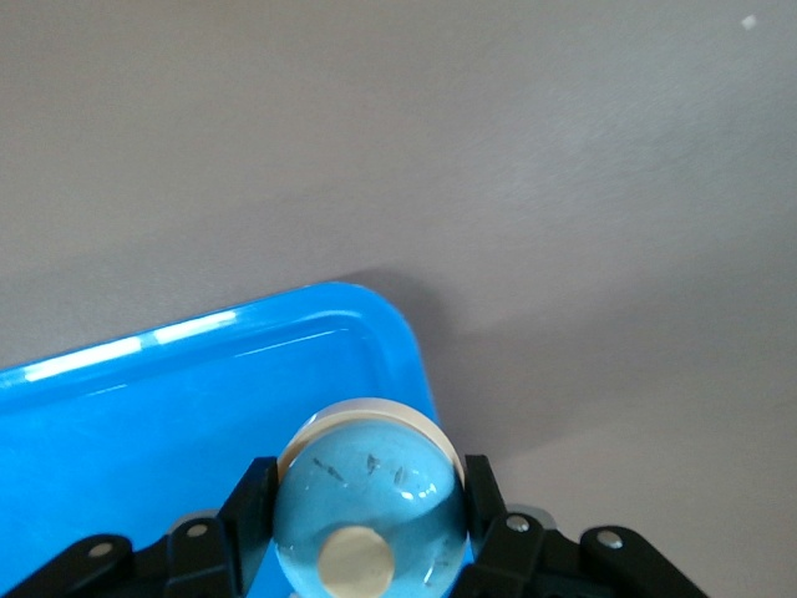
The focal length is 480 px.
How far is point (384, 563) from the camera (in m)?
0.126
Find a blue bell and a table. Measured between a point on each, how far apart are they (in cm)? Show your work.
Blue bell: pixel (369, 506), depth ≈ 12.9 cm
Table: pixel (498, 150), depth ≈ 22.6 cm
Difference in the image plane ≈ 13.7 cm
Depth difference = 22.6 - 12.9 = 9.7 cm
Total distance = sqrt(difference in the image plane^2 + depth difference^2) = sqrt(13.7^2 + 9.7^2) = 16.8 cm
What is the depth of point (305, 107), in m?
0.229
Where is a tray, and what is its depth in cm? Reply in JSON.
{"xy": [187, 411], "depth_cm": 24.5}
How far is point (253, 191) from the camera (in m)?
0.235
